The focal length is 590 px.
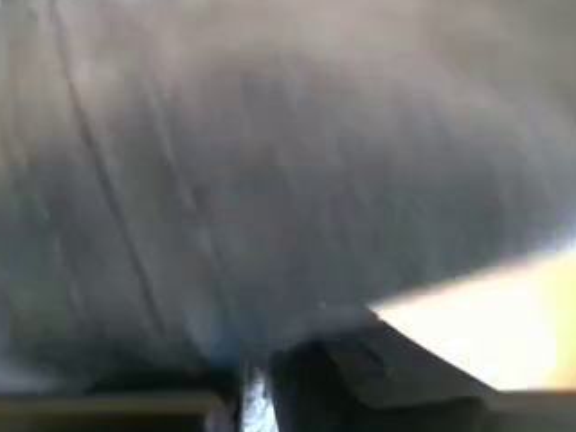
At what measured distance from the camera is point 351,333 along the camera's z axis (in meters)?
0.072

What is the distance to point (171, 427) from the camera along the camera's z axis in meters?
0.035

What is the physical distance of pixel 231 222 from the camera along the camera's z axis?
82 mm

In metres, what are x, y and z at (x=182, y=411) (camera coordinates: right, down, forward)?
(-0.006, 0.012, 0.035)

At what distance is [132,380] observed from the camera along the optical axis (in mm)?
58

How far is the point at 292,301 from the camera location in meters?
0.085

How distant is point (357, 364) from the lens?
71mm

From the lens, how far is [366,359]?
0.071m

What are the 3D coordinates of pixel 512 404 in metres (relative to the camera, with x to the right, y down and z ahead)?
(0.015, 0.013, 0.043)

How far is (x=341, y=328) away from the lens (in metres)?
0.074
